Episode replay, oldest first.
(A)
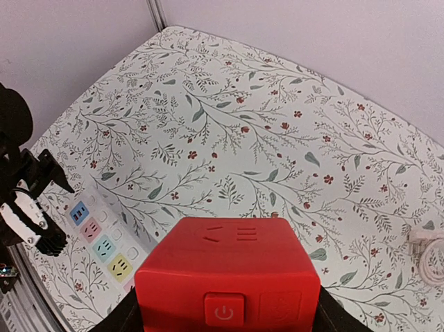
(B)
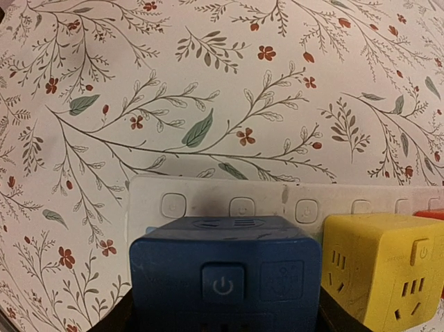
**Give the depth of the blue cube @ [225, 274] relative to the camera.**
63 mm

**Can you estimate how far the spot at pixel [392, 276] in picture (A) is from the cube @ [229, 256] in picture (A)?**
357 mm

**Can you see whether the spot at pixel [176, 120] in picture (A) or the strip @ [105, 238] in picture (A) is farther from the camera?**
the spot at pixel [176, 120] in picture (A)

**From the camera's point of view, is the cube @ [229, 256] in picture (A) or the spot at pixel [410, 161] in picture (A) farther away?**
the spot at pixel [410, 161] in picture (A)

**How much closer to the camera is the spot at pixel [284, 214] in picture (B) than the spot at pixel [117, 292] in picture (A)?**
164 mm

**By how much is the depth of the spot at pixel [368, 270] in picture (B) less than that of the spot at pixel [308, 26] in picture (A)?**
322 mm

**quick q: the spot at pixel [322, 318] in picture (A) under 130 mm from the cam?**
yes

